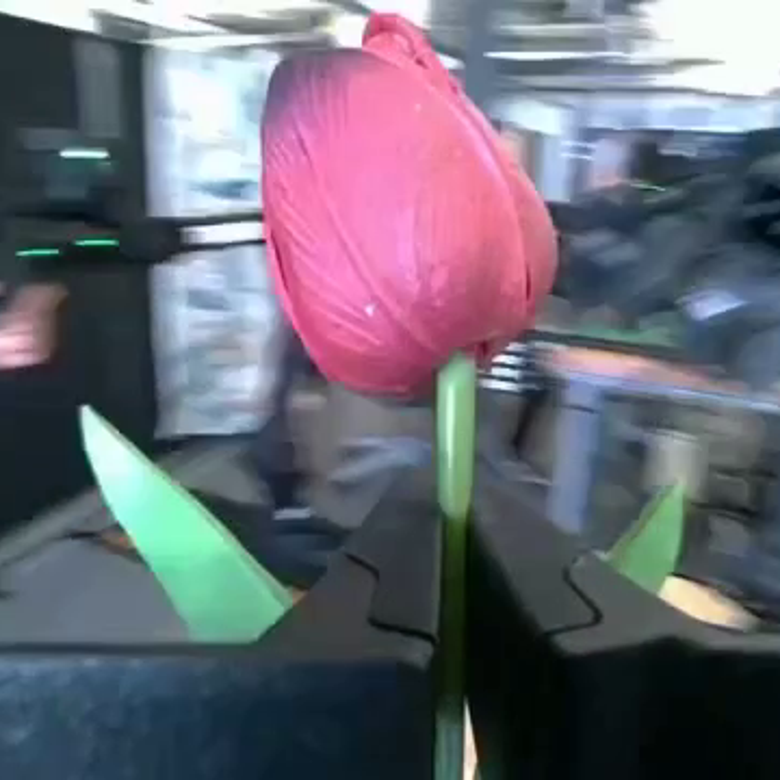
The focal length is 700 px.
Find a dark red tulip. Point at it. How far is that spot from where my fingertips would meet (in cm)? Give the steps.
Where the fingertips would meet: pixel (427, 504), depth: about 10.9 cm
Dark red tulip: pixel (399, 206), depth: about 8.4 cm
Ahead = object depth - fingertip depth = 8.4 - 10.9 = -2.5 cm
Right of the fingertips: about -0.6 cm
Down from the fingertips: about -4.0 cm
Total distance = sqrt(ahead^2 + right^2 + down^2) = sqrt((-2.5)^2 + (-0.6)^2 + (-4.0)^2) = 4.8 cm
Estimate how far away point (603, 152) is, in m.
3.131
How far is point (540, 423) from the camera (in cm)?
292.3
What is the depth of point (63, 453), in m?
2.628
